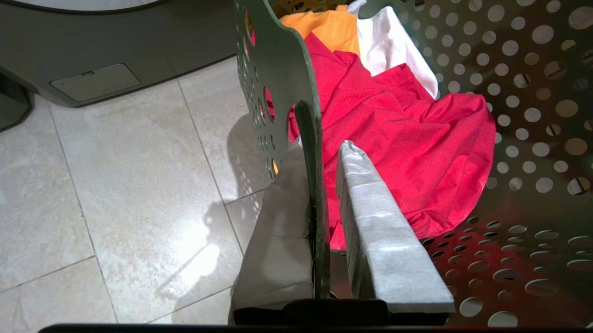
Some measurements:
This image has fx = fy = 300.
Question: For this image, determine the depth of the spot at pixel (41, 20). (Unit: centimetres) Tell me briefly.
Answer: 53.7cm.

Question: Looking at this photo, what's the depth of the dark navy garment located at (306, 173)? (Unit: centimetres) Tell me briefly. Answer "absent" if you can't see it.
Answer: absent

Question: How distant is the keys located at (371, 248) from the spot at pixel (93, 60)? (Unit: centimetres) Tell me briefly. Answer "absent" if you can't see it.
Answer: absent

